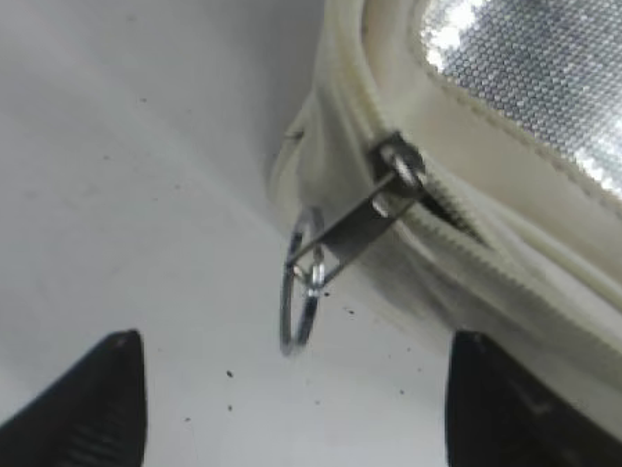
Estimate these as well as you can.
Which object lies further away from the lens, the spot at pixel (226, 277) or the spot at pixel (527, 327)?
(A) the spot at pixel (226, 277)
(B) the spot at pixel (527, 327)
Answer:
A
Work out how far the spot at pixel (191, 137) is from the camera's viewpoint.
(A) 3 inches
(B) 10 inches
(C) 5 inches
(D) 7 inches
Answer:
B
How far back from the lens is the spot at pixel (89, 248)?
(A) 9 inches
(B) 16 inches
Answer:
A
Measure how far the spot at pixel (89, 248) and the spot at pixel (527, 327) are from each other.
(A) 4 inches
(B) 6 inches
(C) 9 inches
(D) 3 inches
Answer:
B
I'd like the distance from the camera to the spot at pixel (398, 154).
(A) 1 inch
(B) 4 inches
(C) 2 inches
Answer:
B
how far away is the spot at pixel (108, 381) from the camera in this shot
(A) 13 inches
(B) 4 inches
(C) 9 inches
(D) 6 inches
Answer:
B
